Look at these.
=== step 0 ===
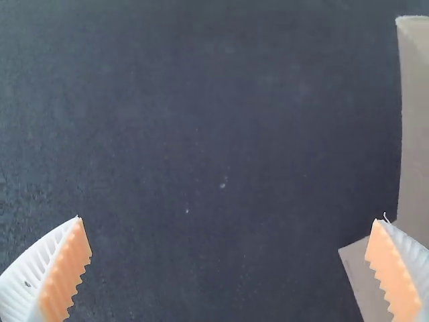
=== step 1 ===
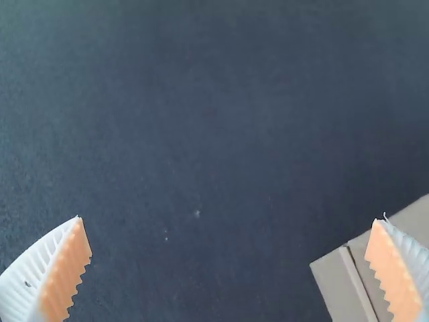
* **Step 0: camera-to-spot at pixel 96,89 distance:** 31.8 cm
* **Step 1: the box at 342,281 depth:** 24.3 cm
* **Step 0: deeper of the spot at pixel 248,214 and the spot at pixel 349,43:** The spot at pixel 349,43
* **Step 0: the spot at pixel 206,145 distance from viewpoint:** 30.7 cm
